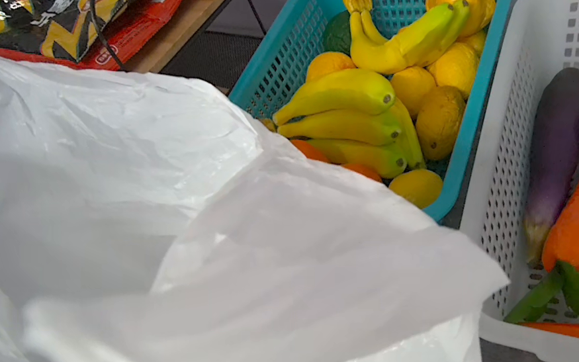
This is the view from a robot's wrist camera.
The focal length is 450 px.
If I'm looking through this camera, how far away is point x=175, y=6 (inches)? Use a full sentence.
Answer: Point x=175, y=6 is at a depth of 19.3 inches.
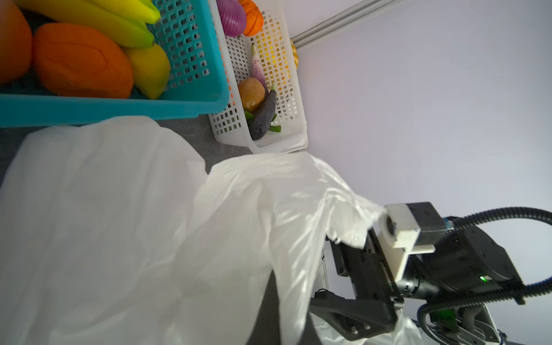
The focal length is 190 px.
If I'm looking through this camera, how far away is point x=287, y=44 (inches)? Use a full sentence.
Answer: Point x=287, y=44 is at a depth of 18.8 inches.
